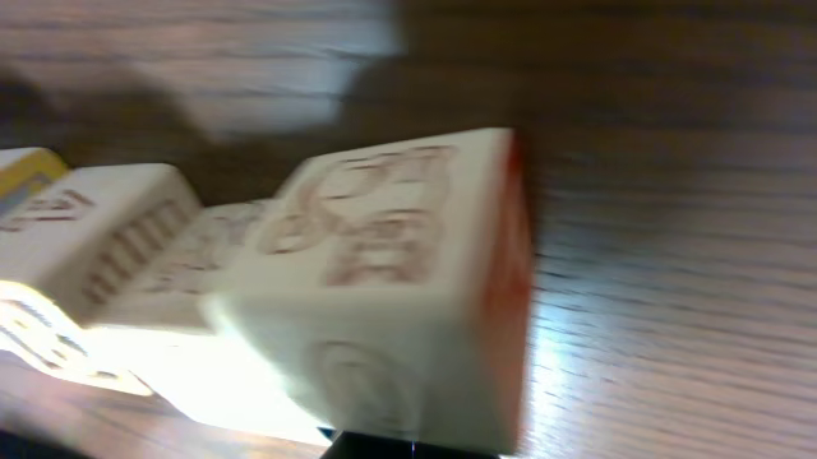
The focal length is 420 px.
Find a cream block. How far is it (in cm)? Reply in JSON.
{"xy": [370, 292], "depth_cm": 4.0}
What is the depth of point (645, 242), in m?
0.059
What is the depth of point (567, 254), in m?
0.065
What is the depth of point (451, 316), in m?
0.038
